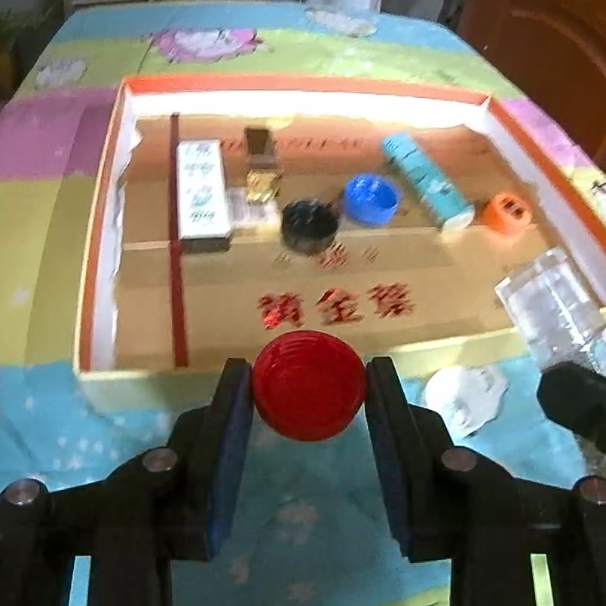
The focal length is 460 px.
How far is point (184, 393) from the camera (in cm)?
16.0
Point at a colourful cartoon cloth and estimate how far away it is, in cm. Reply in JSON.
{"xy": [31, 178], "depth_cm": 24.9}
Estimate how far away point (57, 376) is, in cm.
16.9
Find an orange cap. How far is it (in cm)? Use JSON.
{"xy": [509, 213], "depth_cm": 27.4}
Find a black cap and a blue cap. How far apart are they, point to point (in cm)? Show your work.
Black cap: at (310, 223), depth: about 23.7 cm
Blue cap: at (371, 198), depth: about 26.1 cm
Difference in the image plane: about 3.8 cm
Depth difference = 26.1 - 23.7 = 2.4 cm
Straight-line distance = sqrt(difference in the image plane^2 + depth difference^2) = sqrt(3.8^2 + 2.4^2) = 4.5 cm
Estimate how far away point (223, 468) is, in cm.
8.2
